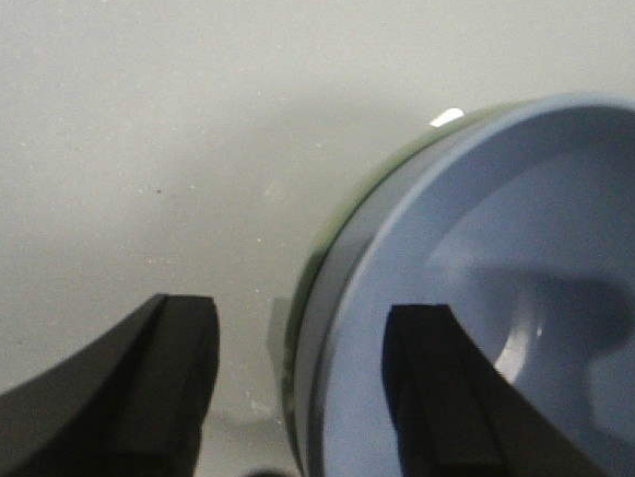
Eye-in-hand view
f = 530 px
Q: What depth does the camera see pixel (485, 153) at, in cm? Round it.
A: It's about 15 centimetres away.
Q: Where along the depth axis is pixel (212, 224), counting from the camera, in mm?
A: 177 millimetres from the camera.
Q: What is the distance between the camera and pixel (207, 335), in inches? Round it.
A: About 4 inches.
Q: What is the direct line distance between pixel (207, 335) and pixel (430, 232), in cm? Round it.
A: Approximately 9 centimetres.
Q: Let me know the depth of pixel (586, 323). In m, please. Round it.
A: About 0.18 metres.
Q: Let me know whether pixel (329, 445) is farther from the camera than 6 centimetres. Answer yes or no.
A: Yes
